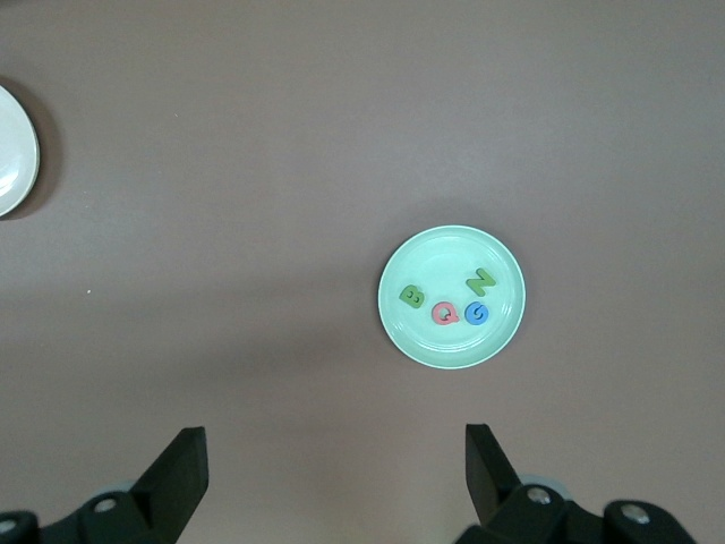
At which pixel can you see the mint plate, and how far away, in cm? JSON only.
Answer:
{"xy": [399, 330], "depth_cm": 61.1}

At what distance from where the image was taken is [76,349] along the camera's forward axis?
644mm

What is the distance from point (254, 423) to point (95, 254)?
0.335m

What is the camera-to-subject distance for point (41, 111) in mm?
597

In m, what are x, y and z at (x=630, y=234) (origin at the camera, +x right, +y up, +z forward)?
(0.363, 0.054, 0.595)

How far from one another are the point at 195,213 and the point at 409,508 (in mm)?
540

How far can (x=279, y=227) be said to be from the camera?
2.000 ft

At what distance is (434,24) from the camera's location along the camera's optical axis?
0.565 m

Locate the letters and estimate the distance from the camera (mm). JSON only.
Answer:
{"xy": [446, 304], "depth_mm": 612}

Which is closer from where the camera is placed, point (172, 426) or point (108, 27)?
point (108, 27)

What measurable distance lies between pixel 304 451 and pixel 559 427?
1.242 ft

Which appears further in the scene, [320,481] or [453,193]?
[320,481]

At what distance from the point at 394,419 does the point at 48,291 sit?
0.540m

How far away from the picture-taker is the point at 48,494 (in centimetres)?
68.1

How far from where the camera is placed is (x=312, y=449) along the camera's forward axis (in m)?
0.656

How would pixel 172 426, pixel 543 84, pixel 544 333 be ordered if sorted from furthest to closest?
1. pixel 172 426
2. pixel 544 333
3. pixel 543 84

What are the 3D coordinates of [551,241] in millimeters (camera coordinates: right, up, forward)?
(255, 44, 599)

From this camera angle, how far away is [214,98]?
58.7cm

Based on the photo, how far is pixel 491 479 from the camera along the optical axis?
115mm
